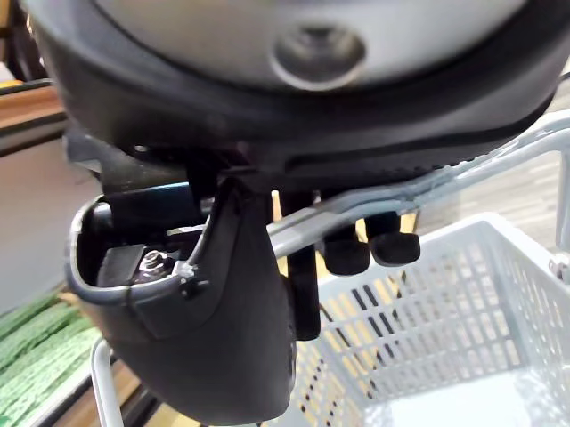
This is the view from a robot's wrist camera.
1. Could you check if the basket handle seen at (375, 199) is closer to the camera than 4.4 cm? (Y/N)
N
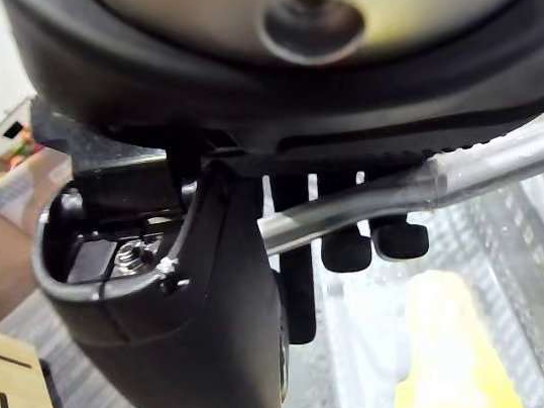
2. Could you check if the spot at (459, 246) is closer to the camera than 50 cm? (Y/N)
Y
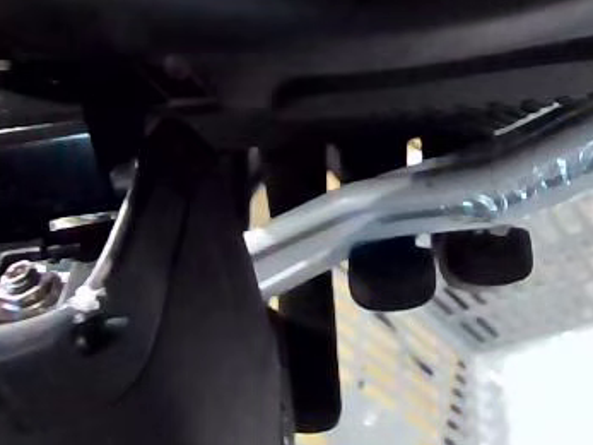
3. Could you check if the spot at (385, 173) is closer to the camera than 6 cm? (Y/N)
N
